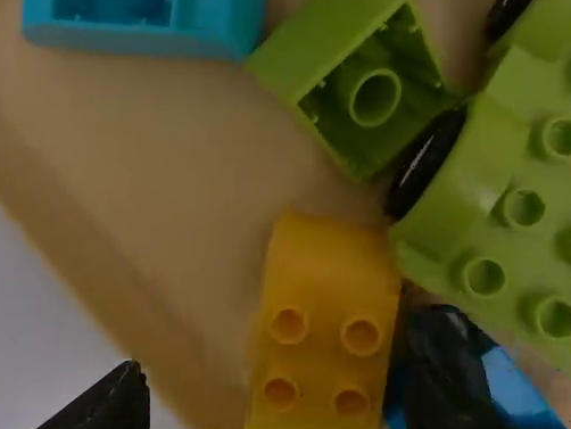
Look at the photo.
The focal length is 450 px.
1. what's the real distance point (402, 425) to point (123, 209)
Give it in cm. Answer in a sentence.
My estimate is 9.4 centimeters.
2. Which of point (535, 311) and point (52, 322) is at the front, depth-wise? Answer in a sentence.
Point (535, 311) is the nearer one.
3. Please tell me the depth of point (303, 411) as seen from the camera. Give it in cm. Tell me briefly.
Maybe 10.5 centimeters.
